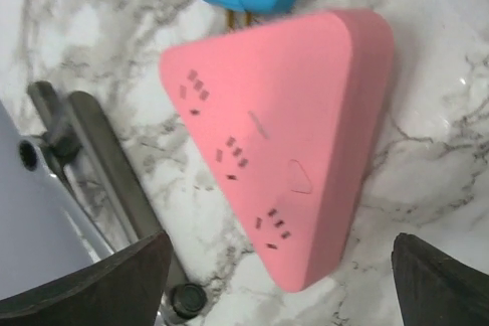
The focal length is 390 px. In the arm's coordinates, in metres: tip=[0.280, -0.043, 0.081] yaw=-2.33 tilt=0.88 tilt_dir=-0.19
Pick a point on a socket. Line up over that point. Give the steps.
Socket: pixel (282, 115)
Going straight down, the gripper lands at: (332, 224)
Gap right in the picture ≈ -0.016 m
Gap up in the picture ≈ 0.050 m
Picture right, in the arm's axes = (cos(yaw), sin(yaw)) = (cos(-2.33), sin(-2.33)) = (-0.688, -0.725)
Picture up, in the arm's axes = (-sin(yaw), cos(yaw)) = (0.725, -0.688)
Move = gap right × picture right + gap up × picture up = -0.016 × (-0.688, -0.725) + 0.050 × (0.725, -0.688) = (0.047, -0.023) m
Target = tip + move = (0.280, -0.043) + (0.047, -0.023) = (0.327, -0.066) m
Length of the move = √(0.047² + (-0.023)²) = 0.052 m
Lined up already (within 0.02 m)? 0.052 ≥ 0.02, so no
